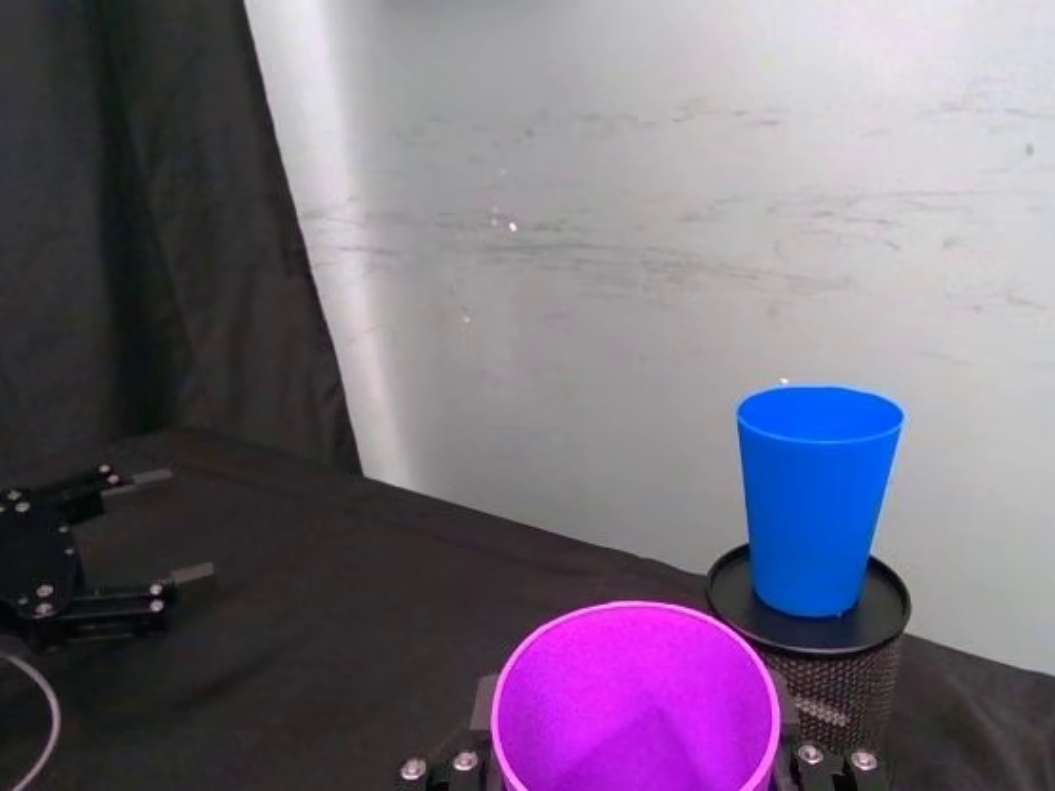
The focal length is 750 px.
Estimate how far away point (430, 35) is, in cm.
79.6
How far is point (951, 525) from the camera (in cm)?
69.2
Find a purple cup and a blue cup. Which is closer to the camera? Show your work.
Purple cup: pixel (635, 708), depth ≈ 16.6 cm
Blue cup: pixel (816, 445), depth ≈ 26.6 cm
Depths: 16.6 < 26.6
Closer: purple cup
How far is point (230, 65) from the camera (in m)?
0.80
